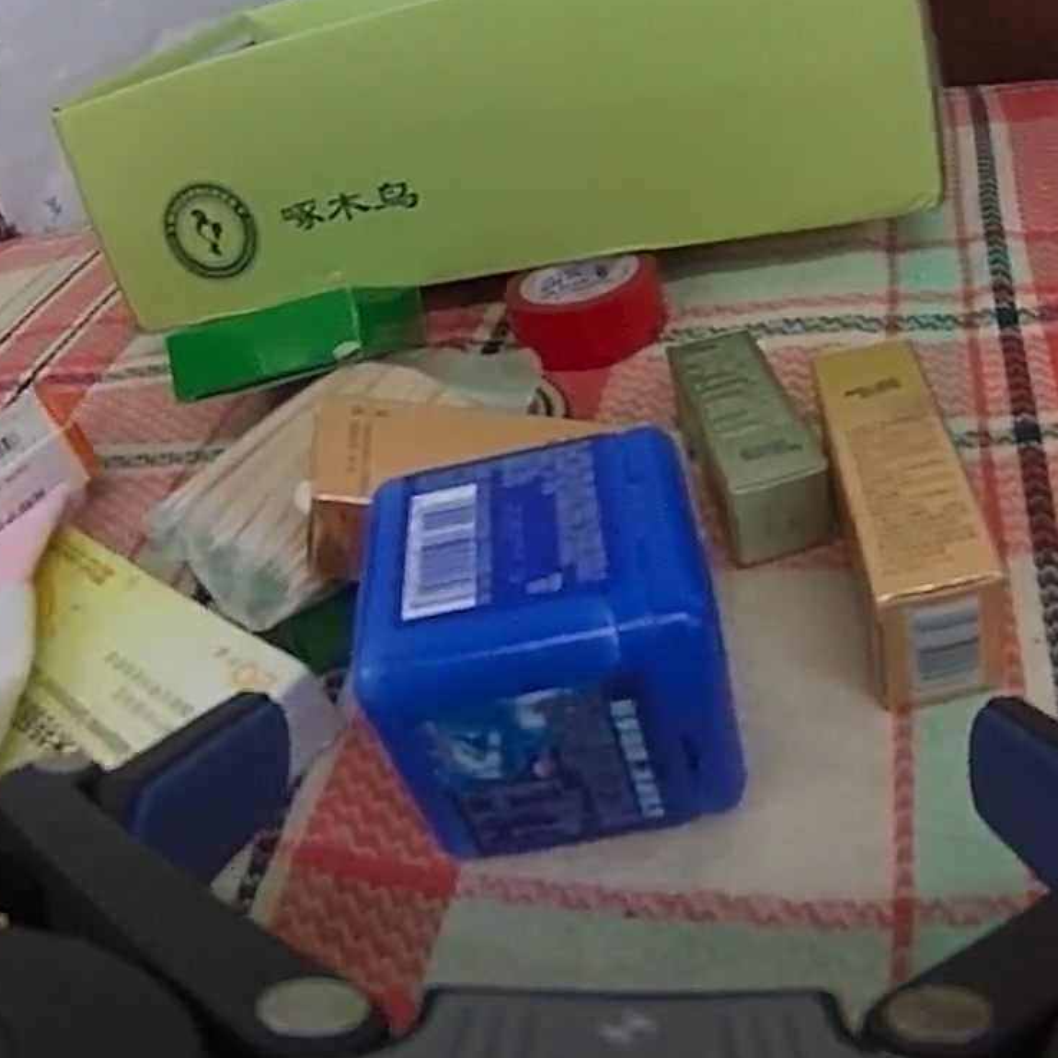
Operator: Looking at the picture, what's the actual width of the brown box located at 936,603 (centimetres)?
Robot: ~2.5 centimetres
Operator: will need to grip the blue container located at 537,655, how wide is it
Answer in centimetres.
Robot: ~5.6 centimetres
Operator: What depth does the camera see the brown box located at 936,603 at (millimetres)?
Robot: ~180 millimetres
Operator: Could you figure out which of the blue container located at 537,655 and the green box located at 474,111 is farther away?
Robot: The green box
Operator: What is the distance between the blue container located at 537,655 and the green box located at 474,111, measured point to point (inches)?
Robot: ~7.7 inches
